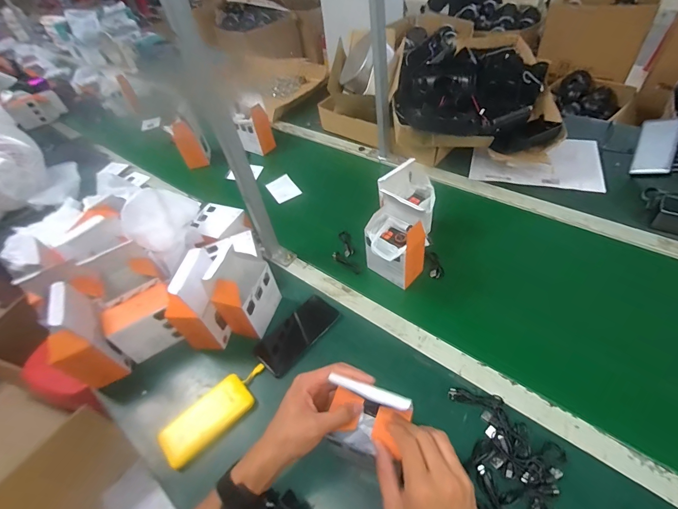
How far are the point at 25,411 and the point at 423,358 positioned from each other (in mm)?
1638

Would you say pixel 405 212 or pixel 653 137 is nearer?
pixel 405 212

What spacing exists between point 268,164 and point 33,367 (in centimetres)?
87.9

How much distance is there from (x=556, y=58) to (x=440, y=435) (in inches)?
94.48

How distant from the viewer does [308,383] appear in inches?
16.28

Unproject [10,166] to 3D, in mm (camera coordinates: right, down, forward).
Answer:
(-829, -223, 865)

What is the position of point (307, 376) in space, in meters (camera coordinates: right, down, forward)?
(-0.038, 0.148, 0.415)

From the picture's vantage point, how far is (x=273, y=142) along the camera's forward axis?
3.450 ft

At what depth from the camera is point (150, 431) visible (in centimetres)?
51.7

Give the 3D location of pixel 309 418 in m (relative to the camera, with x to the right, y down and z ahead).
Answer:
(-0.034, 0.189, 0.394)

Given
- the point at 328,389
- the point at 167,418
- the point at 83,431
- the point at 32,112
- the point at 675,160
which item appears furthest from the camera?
the point at 32,112

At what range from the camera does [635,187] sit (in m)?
0.76

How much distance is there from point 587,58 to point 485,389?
87.79 inches

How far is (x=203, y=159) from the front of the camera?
1033mm

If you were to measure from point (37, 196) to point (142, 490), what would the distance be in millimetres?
898

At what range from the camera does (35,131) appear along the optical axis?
4.523 feet

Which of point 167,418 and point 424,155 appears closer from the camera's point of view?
point 167,418

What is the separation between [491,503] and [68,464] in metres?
1.04

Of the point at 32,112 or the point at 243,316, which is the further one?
the point at 32,112

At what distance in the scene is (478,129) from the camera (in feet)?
2.49

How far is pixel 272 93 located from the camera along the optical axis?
1.29 metres

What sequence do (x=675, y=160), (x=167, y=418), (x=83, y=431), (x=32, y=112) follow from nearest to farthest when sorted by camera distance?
(x=167, y=418) < (x=675, y=160) < (x=83, y=431) < (x=32, y=112)

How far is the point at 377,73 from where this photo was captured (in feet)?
2.58
